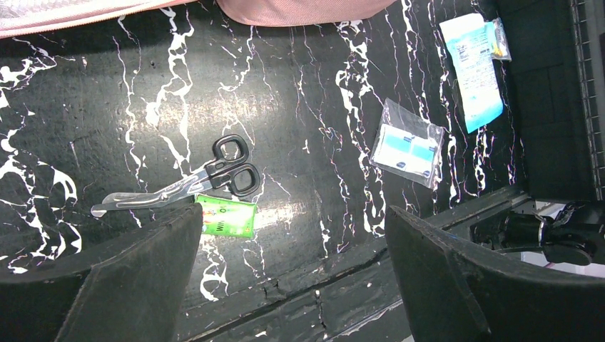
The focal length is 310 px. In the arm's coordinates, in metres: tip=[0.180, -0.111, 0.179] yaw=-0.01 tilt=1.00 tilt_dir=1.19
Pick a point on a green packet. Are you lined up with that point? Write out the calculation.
Green packet: at (227, 214)
Spot straight below the gripper: (211, 196)
Error right in the image: about 0.014 m
Error up in the image: about -0.016 m
Image right, in the arm's axes = (cos(yaw), sin(yaw)) = (cos(-0.01), sin(-0.01)) = (1.000, -0.010)
Image up, in the arm's axes = (-sin(yaw), cos(yaw)) = (0.010, 1.000)
Move = error right * image right + error up * image up = 0.014 * (1.000, -0.010) + (-0.016) * (0.010, 1.000) = (0.014, -0.016) m
New position = tip + move = (0.180, -0.111) + (0.014, -0.016) = (0.194, -0.127) m
Distance to move = sqrt(0.014^2 + (-0.016)^2) = 0.021 m
Lined up (within 0.02 m)? 0.021 >= 0.02, so no
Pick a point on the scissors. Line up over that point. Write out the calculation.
Scissors: at (215, 174)
Spot straight below the gripper: (211, 196)
Error right in the image: about 0.007 m
Error up in the image: about 0.020 m
Image right, in the arm's axes = (cos(yaw), sin(yaw)) = (cos(-0.01), sin(-0.01)) = (1.000, -0.010)
Image up, in the arm's axes = (-sin(yaw), cos(yaw)) = (0.010, 1.000)
Move = error right * image right + error up * image up = 0.007 * (1.000, -0.010) + 0.020 * (0.010, 1.000) = (0.007, 0.020) m
New position = tip + move = (0.180, -0.111) + (0.007, 0.020) = (0.187, -0.091) m
Distance to move = sqrt(0.007^2 + 0.020^2) = 0.021 m
Lined up to begin with (within 0.02 m)? 0.021 >= 0.02, so no
